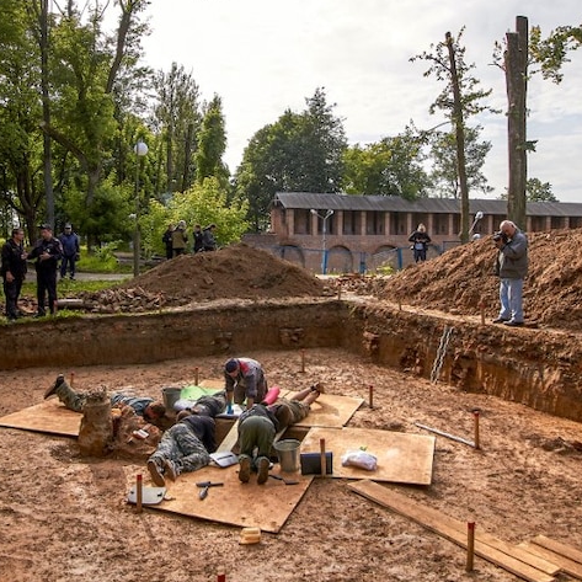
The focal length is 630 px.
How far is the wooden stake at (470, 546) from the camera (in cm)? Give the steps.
Edge pixels: (471, 521), (469, 572)
Physical size ≈ 38.6 cm
Size in the image = √((471 - 469)² + (572 - 521)²) = 51 px
Depth = focal length · physical size / size in the image = 630 · 38.6 / 51 = 476.8 cm
